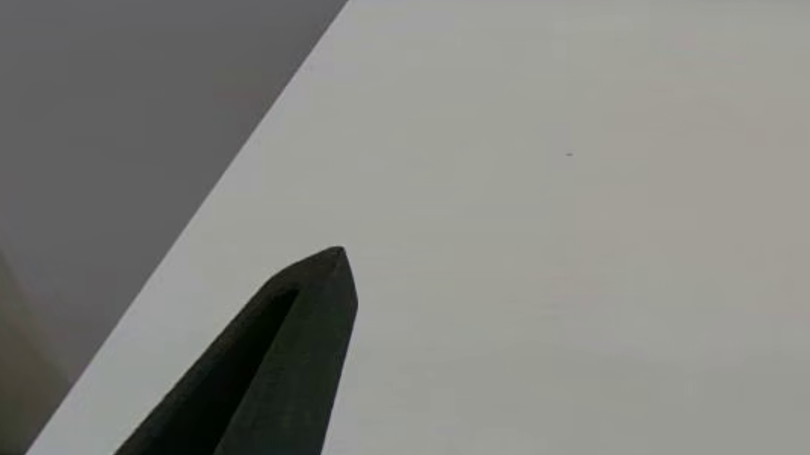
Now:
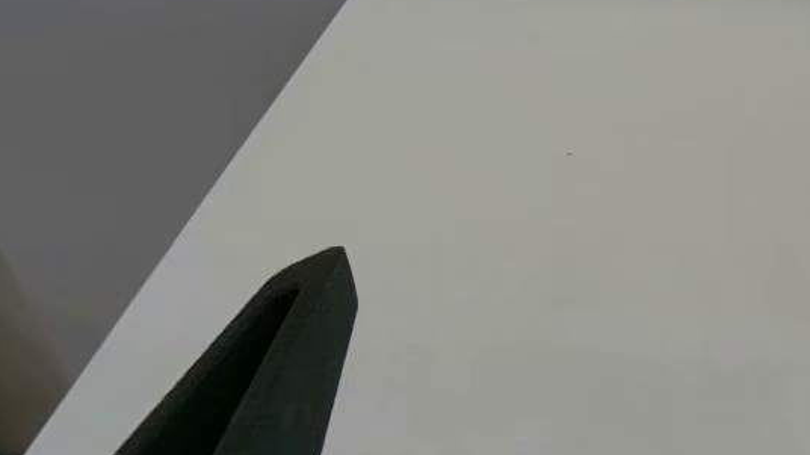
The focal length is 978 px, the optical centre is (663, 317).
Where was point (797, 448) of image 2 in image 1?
[800, 448]
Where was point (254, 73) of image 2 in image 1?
[256, 73]
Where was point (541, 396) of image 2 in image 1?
[544, 397]
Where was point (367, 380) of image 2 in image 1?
[369, 380]
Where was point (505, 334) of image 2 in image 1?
[507, 335]
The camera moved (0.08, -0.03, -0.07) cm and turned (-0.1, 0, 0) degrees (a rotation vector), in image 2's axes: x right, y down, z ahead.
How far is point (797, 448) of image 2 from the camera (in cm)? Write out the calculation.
Same point in image 1: (800, 448)
Lens distortion: small
Corrected for the turn = (800, 448) rotated by (0.1, 0, 0) degrees = (800, 446)
Disparity in x = 800 − 797 = 3 px, too small to triangulate
Estimated depth ≈ 36.9 cm
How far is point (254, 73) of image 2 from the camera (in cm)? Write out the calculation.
Same point in image 1: (256, 73)
Lens distortion: small
Corrected for the turn = (256, 73) rotated by (0.1, 0, 0) degrees = (256, 71)
Disparity in x = 256 − 254 = 2 px, too small to triangulate
Estimated depth ≈ 76.9 cm
